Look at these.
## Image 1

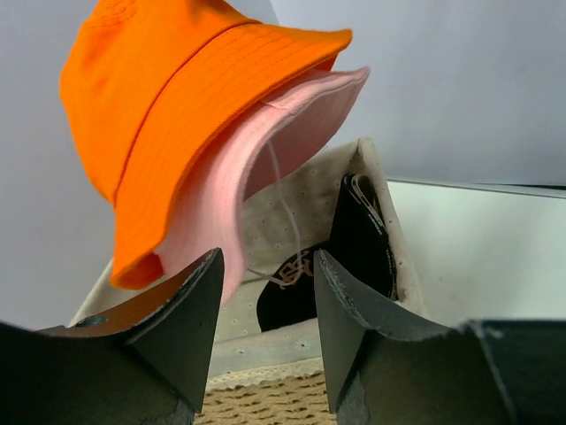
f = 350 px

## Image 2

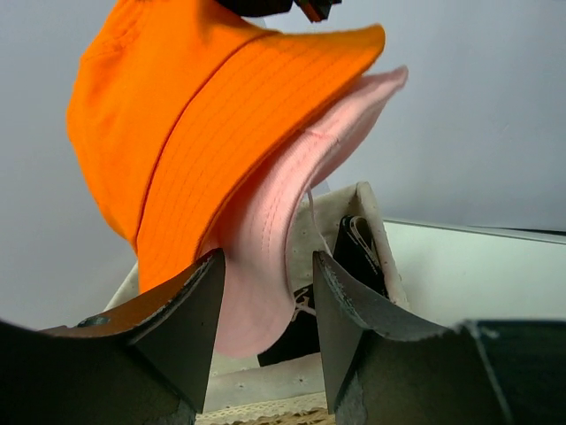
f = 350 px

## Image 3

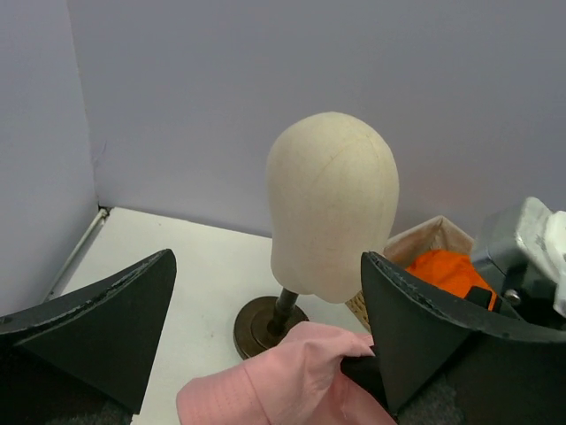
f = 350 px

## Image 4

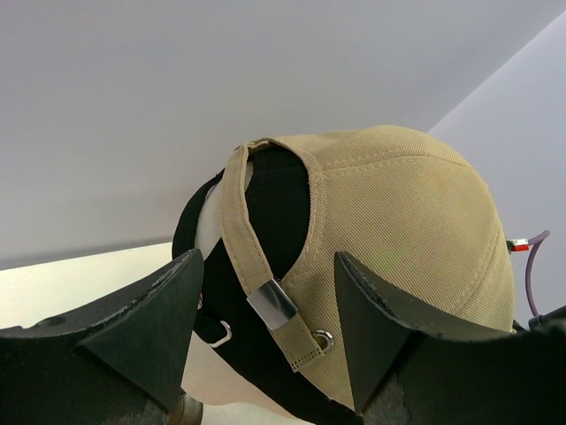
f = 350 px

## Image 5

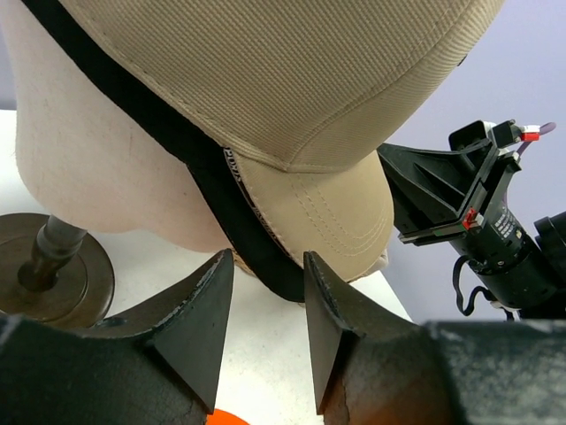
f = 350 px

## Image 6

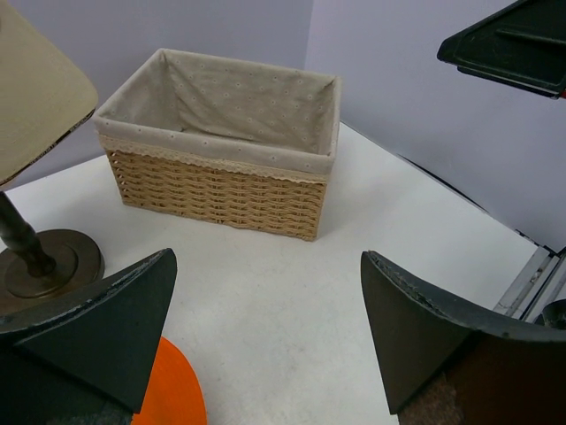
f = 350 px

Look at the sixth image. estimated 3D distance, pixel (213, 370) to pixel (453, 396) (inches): 16.8
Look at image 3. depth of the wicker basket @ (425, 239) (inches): 31.6
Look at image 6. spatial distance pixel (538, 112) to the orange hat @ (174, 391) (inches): 27.7
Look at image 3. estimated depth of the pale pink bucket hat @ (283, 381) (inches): 9.2
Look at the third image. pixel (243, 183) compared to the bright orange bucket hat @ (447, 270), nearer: bright orange bucket hat @ (447, 270)
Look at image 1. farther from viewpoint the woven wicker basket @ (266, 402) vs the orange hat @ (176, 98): woven wicker basket
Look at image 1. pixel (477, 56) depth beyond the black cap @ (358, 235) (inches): 6.6
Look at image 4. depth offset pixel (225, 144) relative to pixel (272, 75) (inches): 2.8
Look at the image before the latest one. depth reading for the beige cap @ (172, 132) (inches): 4.4
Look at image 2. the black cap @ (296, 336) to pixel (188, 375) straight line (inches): 10.8
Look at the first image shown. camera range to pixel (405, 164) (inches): 26.2
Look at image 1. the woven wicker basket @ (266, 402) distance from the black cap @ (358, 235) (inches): 6.7
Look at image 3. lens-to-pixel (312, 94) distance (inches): 25.1
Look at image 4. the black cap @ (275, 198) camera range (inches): 6.5
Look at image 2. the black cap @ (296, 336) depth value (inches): 13.9
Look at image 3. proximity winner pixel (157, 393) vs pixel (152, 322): pixel (152, 322)
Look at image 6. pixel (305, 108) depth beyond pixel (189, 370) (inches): 13.2
